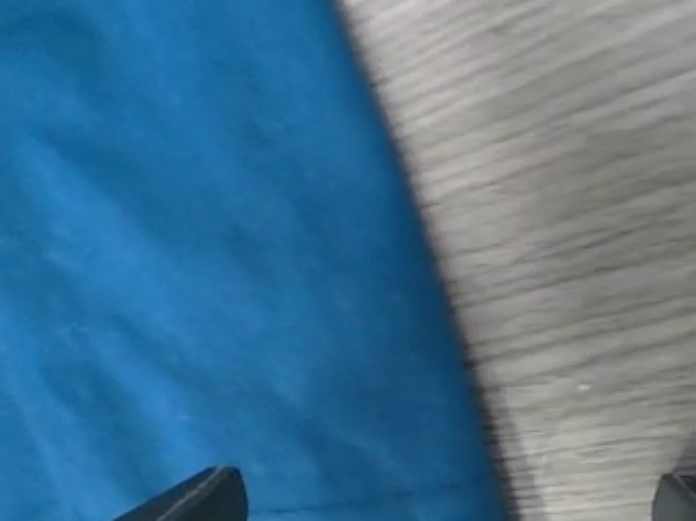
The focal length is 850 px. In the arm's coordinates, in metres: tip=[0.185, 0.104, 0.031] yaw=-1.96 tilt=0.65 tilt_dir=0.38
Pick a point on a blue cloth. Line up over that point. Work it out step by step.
Blue cloth: at (94, 230)
Going straight down, the gripper lands at: (483, 450)
Error right in the image ≈ -0.095 m
Error up in the image ≈ 0.032 m
Image right, in the arm's axes = (cos(yaw), sin(yaw)) = (cos(-1.96), sin(-1.96)) = (-0.379, -0.925)
Image up, in the arm's axes = (-sin(yaw), cos(yaw)) = (0.925, -0.379)
Move = error right × image right + error up × image up = -0.095 × (-0.379, -0.925) + 0.032 × (0.925, -0.379) = (0.066, 0.076) m
New position = tip + move = (0.185, 0.104) + (0.066, 0.076) = (0.251, 0.180) m
Distance to move = √(0.066² + 0.076²) = 0.101 m
Lined up before moving (within 0.02 m)? 0.101 ≥ 0.02, so no
